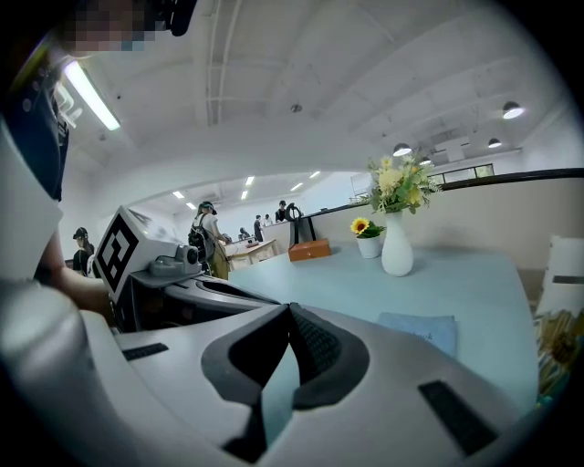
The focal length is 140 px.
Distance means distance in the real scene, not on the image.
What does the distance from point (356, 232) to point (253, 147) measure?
2771mm

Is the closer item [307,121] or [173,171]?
[173,171]

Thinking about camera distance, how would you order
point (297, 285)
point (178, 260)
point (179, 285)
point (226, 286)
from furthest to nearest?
point (297, 285)
point (226, 286)
point (178, 260)
point (179, 285)

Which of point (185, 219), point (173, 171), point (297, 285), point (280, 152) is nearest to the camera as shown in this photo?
point (297, 285)

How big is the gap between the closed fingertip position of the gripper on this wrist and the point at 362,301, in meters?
0.30

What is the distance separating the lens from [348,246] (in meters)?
0.81

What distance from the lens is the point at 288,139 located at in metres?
2.66

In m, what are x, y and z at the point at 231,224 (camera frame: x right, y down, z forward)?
(-2.356, -0.458, 5.177)

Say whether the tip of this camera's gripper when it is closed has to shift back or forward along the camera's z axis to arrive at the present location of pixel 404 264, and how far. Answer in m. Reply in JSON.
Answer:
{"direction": "forward", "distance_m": 0.231}

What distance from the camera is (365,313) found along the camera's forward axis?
0.866 ft

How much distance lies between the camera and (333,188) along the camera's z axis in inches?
211.10

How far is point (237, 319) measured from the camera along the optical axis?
2.93 inches

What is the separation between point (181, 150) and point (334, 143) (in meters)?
3.47

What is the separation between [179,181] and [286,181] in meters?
3.98

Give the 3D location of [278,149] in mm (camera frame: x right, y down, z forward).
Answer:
(-256, -1852, 2620)

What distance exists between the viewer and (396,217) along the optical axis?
0.34 m

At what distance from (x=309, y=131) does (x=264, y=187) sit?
289.7cm

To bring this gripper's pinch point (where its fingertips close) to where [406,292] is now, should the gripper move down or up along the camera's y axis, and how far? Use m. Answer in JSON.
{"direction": "down", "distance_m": 0.091}

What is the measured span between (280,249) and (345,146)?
3.27 metres

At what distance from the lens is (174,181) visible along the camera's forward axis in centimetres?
191.6

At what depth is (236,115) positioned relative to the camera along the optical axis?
7.264 feet

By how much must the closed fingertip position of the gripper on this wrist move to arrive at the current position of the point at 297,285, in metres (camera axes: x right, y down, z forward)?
(0.033, 0.130, 0.392)

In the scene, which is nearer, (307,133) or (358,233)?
(358,233)

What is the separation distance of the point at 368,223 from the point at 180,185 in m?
2.82

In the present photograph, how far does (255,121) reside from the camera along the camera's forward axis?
2.37 metres

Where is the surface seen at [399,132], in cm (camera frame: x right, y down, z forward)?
(325.5, -312.2, 289.6)
